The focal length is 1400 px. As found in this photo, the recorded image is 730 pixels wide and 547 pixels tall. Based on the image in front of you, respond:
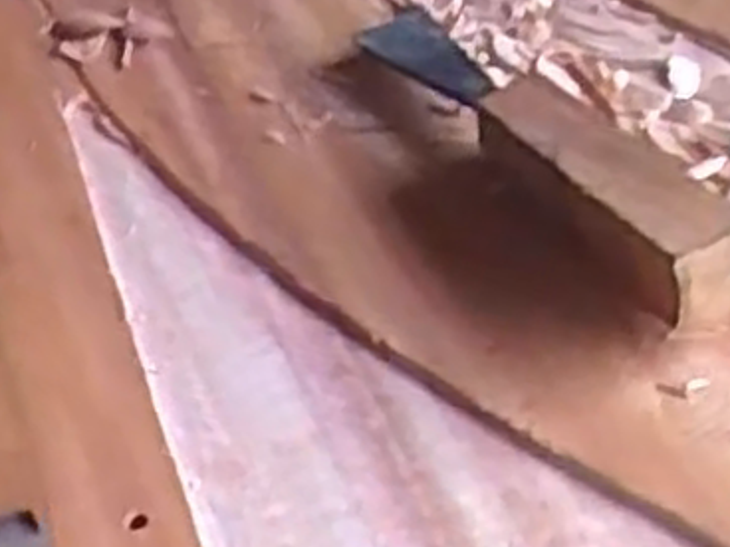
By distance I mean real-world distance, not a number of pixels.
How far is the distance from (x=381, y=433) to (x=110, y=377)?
102 millimetres

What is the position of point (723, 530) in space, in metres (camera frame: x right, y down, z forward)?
(0.108, 0.078, 0.416)

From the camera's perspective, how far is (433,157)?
55.7 cm

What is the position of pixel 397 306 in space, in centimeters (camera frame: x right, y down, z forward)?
(1.2, 1.2, 50.4)

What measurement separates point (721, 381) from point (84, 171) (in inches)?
10.61

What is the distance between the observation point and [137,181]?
0.579 meters

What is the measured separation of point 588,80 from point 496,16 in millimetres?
65

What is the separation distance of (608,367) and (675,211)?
5.7 cm

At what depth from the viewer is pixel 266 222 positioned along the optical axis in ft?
1.778

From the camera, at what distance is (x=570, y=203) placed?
0.486 metres

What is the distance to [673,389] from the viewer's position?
456 mm

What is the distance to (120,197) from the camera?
1.884 feet

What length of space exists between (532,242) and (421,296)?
44mm

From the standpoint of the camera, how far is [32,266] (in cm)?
54.9

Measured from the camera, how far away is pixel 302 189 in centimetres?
55.8

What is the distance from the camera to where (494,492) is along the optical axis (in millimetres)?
441

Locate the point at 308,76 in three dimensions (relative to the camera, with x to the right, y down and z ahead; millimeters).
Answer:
(-24, -84, 603)

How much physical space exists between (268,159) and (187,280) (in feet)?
0.227
